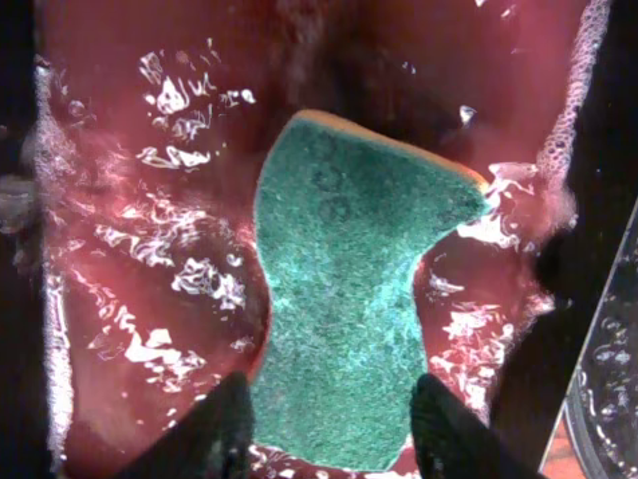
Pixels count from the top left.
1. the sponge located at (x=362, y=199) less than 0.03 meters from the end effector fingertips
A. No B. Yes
A. No
